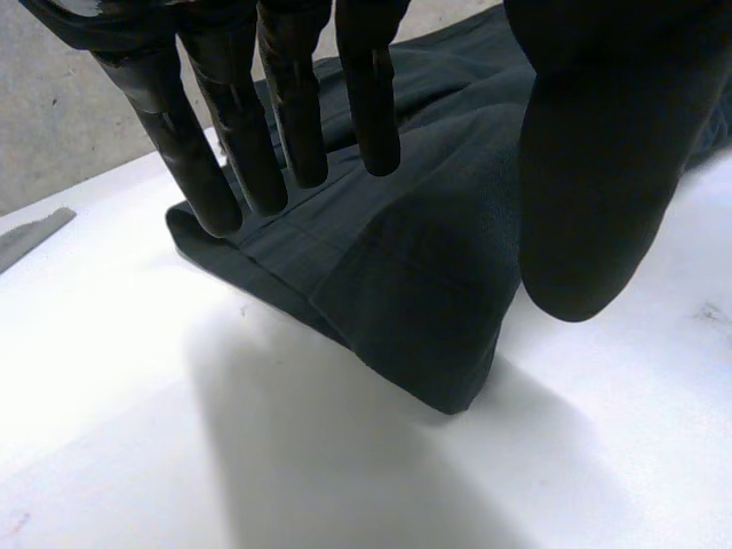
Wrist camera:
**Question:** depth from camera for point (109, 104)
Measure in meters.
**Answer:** 0.593

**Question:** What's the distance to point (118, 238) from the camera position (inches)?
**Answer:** 14.3

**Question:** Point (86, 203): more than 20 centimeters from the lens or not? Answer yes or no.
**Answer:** yes

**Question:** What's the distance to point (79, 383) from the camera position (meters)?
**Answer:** 0.234

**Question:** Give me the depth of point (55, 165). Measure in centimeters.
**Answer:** 58.7

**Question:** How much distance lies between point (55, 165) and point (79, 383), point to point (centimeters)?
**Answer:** 48.4

